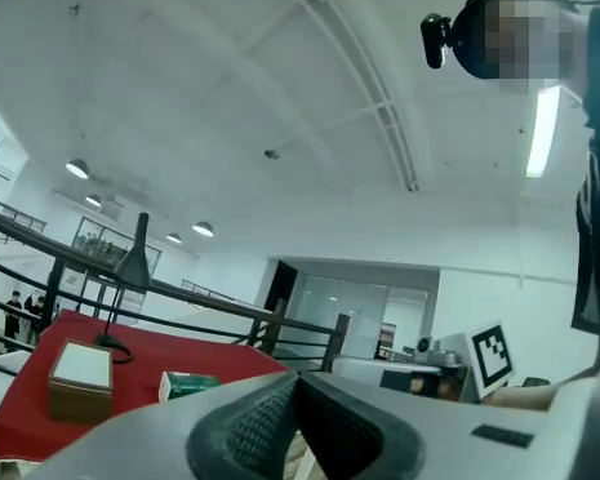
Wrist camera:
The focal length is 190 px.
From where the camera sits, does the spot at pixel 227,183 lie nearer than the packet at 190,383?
No.

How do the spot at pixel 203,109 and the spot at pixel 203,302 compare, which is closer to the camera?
spot at pixel 203,302

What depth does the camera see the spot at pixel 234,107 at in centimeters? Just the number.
285

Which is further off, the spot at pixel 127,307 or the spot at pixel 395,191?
spot at pixel 127,307

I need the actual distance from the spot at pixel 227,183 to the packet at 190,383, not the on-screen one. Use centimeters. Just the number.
495

